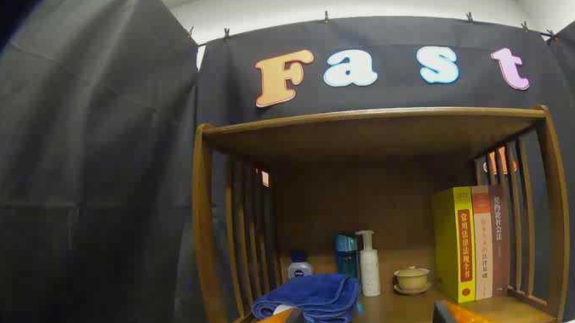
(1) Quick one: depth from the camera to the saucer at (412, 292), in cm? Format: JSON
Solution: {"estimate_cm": 50.6}
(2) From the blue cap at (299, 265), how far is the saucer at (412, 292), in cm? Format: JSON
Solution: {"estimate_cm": 27.8}
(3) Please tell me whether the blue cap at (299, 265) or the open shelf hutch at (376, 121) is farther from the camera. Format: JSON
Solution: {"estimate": "blue cap"}
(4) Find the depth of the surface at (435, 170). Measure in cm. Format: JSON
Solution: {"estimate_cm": 63.7}
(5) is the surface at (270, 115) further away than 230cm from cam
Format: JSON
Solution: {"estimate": false}
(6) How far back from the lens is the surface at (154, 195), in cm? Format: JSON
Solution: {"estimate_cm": 93.9}
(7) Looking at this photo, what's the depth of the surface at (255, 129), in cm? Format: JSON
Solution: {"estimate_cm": 41.7}
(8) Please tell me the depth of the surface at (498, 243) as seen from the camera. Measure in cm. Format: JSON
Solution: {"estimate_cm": 40.5}
